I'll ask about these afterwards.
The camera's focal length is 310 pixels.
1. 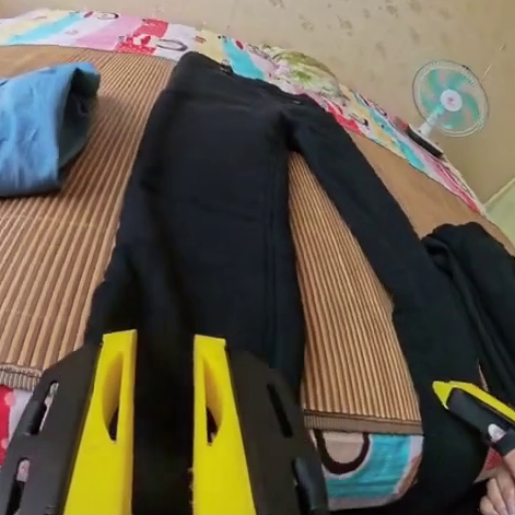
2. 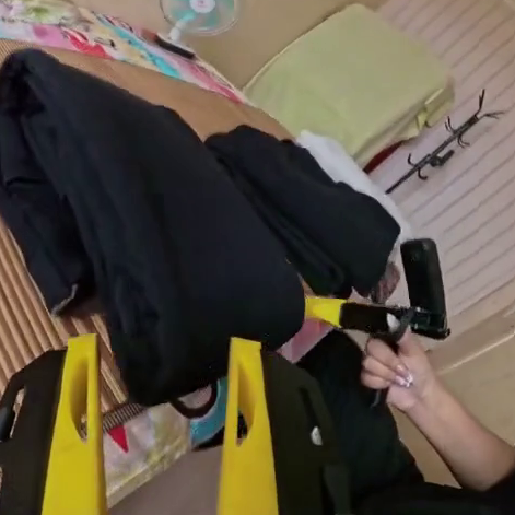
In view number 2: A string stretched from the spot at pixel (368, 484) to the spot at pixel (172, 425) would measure 38.3 cm.
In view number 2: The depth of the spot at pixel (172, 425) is 24.3 cm.
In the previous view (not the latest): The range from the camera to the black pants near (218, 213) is 33.5 cm.
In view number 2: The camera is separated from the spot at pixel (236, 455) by 6.7 cm.
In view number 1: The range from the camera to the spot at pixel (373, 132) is 113.7 cm.
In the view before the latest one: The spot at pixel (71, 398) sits 7.1 cm from the camera.
